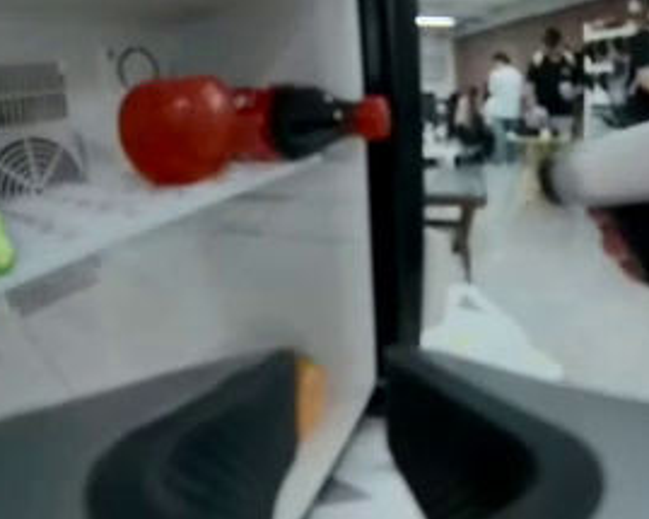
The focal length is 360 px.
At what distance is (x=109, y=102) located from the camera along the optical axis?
283 mm

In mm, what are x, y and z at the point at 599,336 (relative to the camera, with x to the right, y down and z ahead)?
(1266, 419, 1490)

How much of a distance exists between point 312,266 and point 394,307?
91 mm

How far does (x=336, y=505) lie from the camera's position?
1.065ft

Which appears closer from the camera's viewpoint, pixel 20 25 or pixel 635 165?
pixel 635 165

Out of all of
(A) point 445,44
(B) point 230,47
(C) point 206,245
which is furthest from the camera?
(A) point 445,44

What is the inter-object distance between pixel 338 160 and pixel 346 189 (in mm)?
27

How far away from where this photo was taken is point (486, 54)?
4.41 m

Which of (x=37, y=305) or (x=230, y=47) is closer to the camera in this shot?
(x=37, y=305)

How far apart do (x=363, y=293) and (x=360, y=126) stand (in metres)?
0.18

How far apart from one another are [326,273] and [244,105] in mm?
181

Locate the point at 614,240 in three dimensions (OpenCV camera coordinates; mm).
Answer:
(151, -3, 162)

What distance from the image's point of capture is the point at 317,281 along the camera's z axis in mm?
371

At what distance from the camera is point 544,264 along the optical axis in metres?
2.17

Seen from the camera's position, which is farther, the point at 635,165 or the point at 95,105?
the point at 95,105

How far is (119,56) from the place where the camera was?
276 mm

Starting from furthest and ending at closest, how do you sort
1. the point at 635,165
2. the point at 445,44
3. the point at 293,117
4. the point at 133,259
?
the point at 445,44, the point at 133,259, the point at 293,117, the point at 635,165

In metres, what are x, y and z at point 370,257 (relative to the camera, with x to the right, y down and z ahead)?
(0.044, -0.002, 0.351)

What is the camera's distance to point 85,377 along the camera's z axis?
0.32 meters

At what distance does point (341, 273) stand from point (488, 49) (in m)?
5.54

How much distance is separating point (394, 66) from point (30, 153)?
0.992ft

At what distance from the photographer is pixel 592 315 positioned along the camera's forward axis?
1641 mm

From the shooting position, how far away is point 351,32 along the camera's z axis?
0.25 metres
